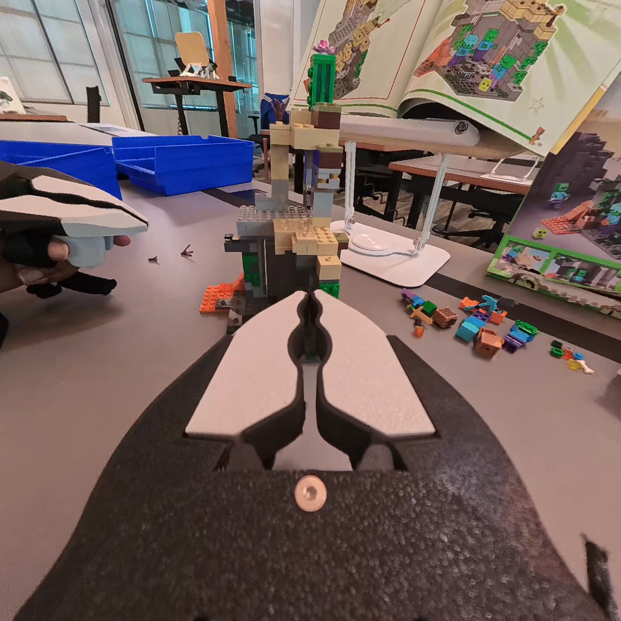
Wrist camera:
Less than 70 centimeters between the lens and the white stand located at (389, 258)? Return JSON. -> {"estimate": true}
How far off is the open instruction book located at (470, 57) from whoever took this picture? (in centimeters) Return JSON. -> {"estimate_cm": 23.5}
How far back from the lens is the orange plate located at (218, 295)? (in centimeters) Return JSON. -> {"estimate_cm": 29.9}
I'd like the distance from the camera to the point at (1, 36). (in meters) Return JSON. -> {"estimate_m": 4.651}
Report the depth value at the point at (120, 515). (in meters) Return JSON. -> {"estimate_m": 0.050}
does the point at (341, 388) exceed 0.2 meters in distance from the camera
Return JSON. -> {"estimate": false}
